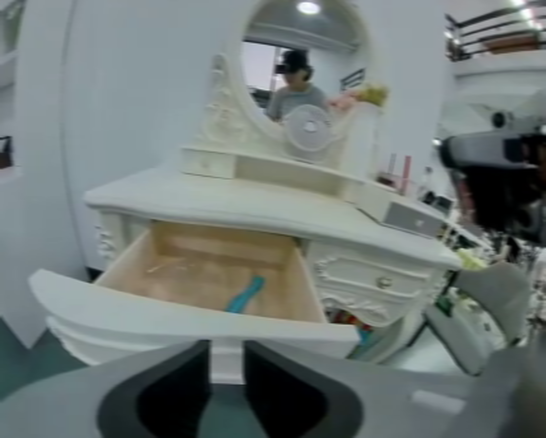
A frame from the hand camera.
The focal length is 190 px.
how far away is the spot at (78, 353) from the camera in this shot Approx. 119 mm
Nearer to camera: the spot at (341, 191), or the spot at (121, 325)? The spot at (121, 325)
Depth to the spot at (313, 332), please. Approx. 177 mm
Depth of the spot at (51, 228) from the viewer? Approx. 565 mm
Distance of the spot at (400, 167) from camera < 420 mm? No
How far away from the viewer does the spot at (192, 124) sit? Approx. 632 mm
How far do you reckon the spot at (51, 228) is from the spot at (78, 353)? Approx. 969 mm
